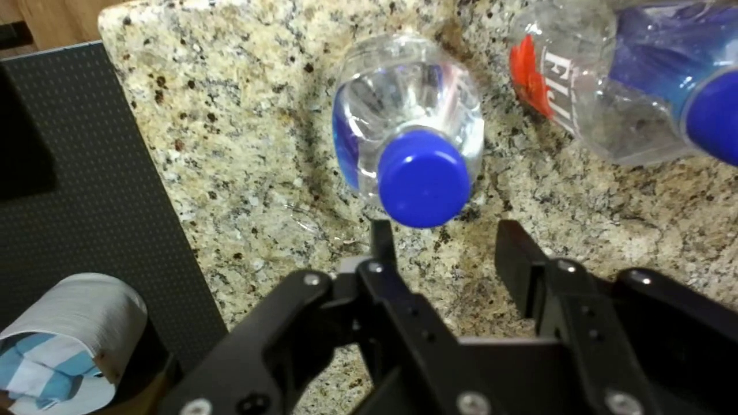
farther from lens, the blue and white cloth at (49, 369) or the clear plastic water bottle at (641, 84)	the blue and white cloth
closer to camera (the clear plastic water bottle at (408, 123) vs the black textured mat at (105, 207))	the clear plastic water bottle
